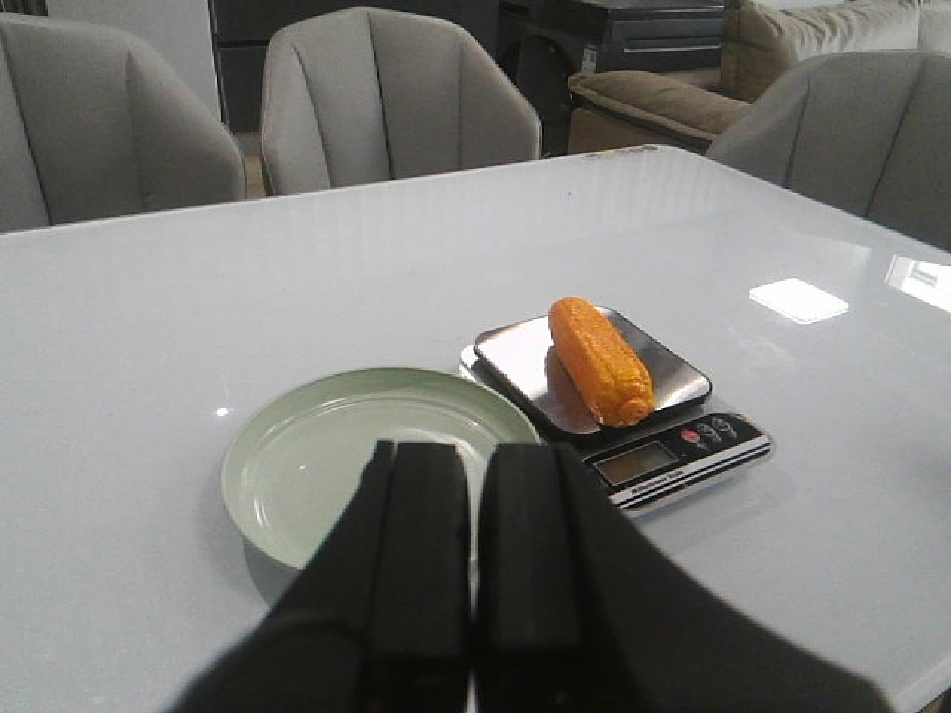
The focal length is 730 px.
Is a finger opening of 20 mm too small for the corn? Yes or no? Yes
Would a person carrying the plate near (294, 461) over to the corn have to move it toward the right or the left side of the photo? Right
Someone wants to drag the scale near (691, 444) to the plate near (294, 461). Do they drag it right or left in the picture? Left
